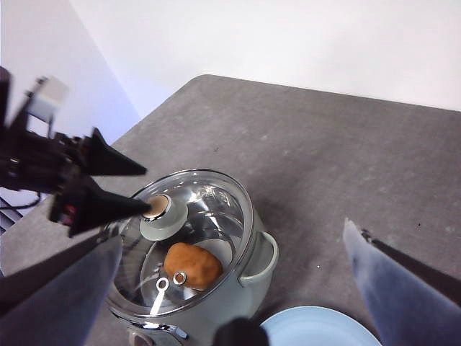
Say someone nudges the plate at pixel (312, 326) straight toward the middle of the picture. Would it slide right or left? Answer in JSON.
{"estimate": "left"}
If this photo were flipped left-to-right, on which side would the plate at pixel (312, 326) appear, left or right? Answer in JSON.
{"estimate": "left"}
